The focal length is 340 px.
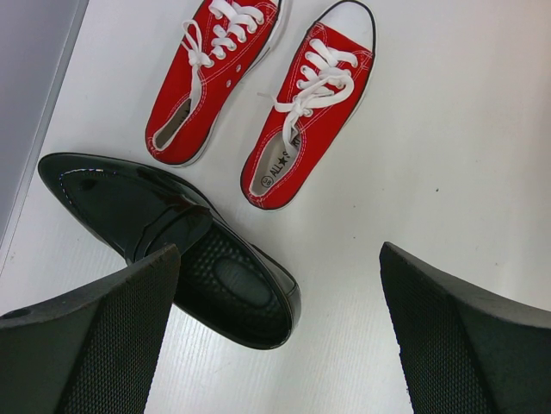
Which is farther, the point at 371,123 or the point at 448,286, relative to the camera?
the point at 371,123

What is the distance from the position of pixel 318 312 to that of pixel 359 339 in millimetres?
55

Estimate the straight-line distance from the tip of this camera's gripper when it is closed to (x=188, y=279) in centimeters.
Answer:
21.9

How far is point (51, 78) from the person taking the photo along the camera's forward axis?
0.406m

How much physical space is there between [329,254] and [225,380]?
0.586 ft

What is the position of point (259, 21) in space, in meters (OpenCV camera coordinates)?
(-0.021, -0.193, 0.347)

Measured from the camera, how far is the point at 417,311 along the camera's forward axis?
0.348ft

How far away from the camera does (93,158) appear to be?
1.115ft

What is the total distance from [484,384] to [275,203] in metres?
0.274

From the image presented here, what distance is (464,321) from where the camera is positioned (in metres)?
0.079

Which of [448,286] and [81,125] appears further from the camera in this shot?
[81,125]

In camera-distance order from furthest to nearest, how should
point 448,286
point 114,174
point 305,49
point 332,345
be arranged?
point 332,345 → point 305,49 → point 114,174 → point 448,286

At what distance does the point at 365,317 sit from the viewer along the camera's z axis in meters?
0.378

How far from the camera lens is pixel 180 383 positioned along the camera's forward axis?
365 mm

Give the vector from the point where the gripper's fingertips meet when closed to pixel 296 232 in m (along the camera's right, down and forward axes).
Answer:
(0.020, 0.008, 0.232)

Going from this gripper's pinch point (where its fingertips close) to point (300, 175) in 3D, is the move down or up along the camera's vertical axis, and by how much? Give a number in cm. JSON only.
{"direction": "up", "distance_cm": 5.2}

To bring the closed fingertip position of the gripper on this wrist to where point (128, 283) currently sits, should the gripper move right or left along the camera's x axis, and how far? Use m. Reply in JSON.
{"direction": "left", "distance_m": 0.044}

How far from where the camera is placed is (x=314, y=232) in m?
0.382

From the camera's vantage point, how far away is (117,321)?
94mm

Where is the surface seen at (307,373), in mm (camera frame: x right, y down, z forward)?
(31, 183, 371)

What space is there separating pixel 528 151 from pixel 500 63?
0.112 m

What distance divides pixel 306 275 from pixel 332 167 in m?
0.126

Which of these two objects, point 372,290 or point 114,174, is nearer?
point 114,174

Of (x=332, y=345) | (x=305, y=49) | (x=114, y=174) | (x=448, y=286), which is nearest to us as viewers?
(x=448, y=286)

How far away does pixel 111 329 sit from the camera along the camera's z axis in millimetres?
91

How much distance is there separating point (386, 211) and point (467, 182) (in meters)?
0.105

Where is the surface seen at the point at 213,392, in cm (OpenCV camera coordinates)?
(-7.2, 20.0, 36.6)
